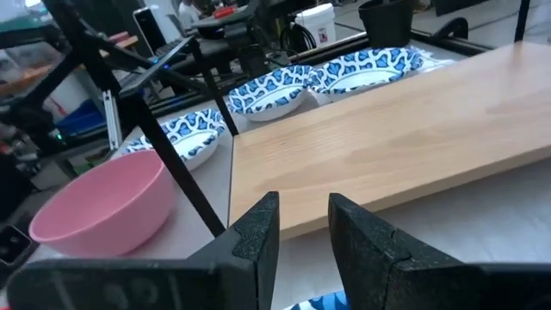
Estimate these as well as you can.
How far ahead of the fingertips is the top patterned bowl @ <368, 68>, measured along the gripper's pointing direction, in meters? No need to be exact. Approximately 0.39 meters
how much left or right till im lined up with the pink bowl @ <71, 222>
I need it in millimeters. Left by 257 millimeters
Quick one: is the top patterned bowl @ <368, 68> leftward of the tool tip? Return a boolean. False
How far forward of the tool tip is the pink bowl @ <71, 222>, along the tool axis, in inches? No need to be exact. Approximately 7 inches
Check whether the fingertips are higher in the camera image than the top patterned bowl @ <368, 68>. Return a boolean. False
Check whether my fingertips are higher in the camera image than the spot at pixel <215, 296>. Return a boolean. True
